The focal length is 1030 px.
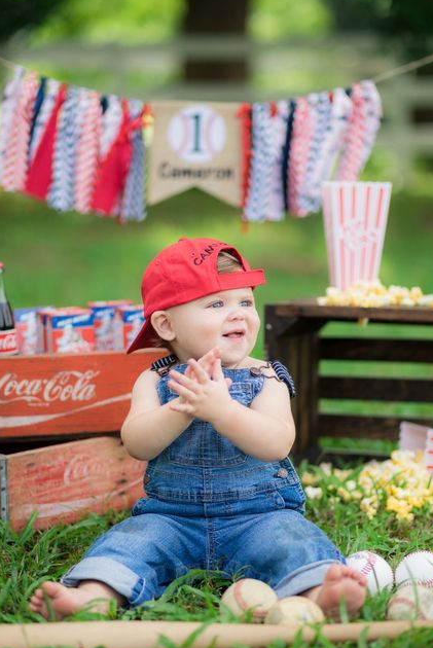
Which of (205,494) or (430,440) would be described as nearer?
(205,494)

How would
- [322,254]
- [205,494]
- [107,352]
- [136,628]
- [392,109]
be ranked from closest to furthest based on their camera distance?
[136,628] < [205,494] < [107,352] < [322,254] < [392,109]

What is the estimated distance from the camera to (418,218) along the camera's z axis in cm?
1135

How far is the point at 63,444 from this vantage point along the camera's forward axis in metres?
3.44

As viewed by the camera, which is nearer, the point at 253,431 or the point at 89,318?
the point at 253,431

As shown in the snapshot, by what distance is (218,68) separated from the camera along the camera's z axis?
13777mm

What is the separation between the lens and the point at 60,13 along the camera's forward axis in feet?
44.5

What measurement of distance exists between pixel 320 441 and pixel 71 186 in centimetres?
158

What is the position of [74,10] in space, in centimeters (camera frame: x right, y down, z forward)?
(-276, -610, 2010)

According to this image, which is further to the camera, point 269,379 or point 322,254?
point 322,254

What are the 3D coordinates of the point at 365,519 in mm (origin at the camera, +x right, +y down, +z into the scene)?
(497, 653, 3413)

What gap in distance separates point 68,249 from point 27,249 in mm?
400

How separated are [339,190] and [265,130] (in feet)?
2.43

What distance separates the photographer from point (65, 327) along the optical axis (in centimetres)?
365

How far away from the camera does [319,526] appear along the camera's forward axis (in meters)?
3.36

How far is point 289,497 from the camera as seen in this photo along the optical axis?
2.95 meters

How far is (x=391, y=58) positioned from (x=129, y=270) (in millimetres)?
6647

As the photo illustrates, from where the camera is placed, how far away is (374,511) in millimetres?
3450

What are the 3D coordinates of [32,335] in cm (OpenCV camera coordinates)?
(-66, 4, 371)

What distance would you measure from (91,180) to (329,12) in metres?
12.3

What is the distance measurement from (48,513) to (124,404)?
456 mm

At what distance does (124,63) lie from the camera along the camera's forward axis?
1369 cm

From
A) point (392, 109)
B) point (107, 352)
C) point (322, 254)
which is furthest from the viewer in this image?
point (392, 109)
